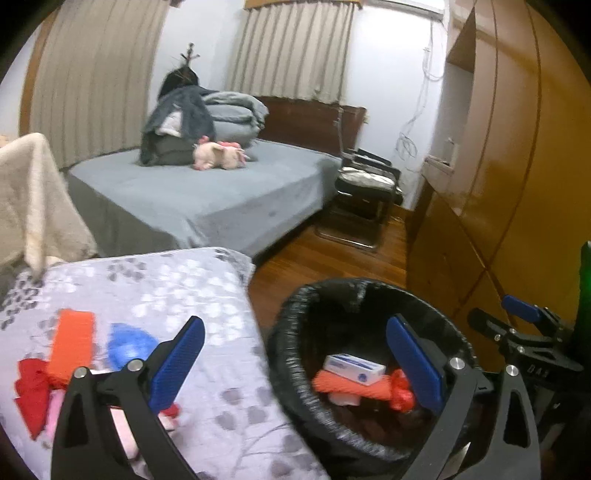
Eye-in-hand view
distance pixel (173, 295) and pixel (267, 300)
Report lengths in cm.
around 73.0 cm
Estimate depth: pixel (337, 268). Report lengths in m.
around 1.326 m
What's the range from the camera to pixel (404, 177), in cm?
around 200.9 cm
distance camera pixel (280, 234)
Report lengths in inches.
around 47.5 in
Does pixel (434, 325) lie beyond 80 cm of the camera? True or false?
false
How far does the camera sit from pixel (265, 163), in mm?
around 1370 mm
